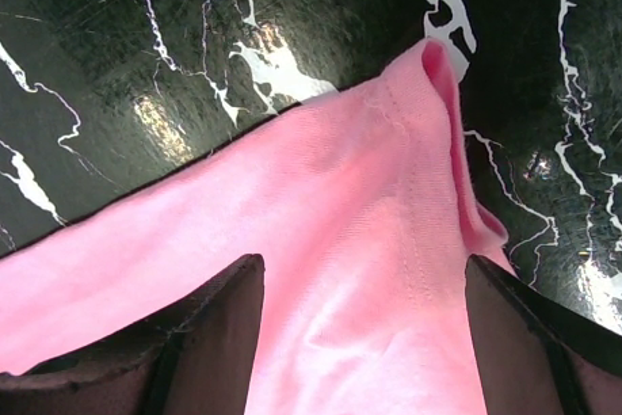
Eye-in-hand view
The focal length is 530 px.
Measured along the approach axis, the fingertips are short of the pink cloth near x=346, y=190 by 0.040 m.
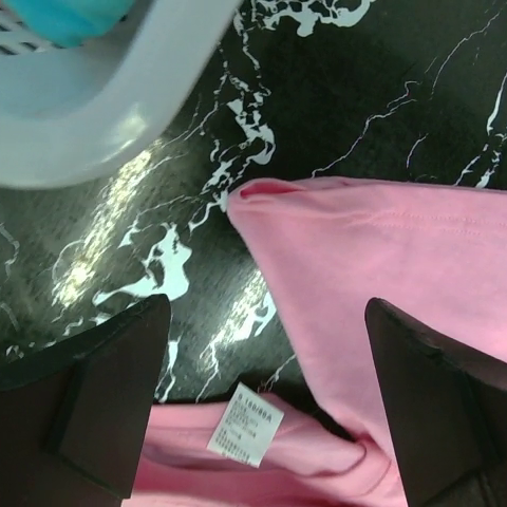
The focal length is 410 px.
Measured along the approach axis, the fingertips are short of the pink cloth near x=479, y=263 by 0.054 m.
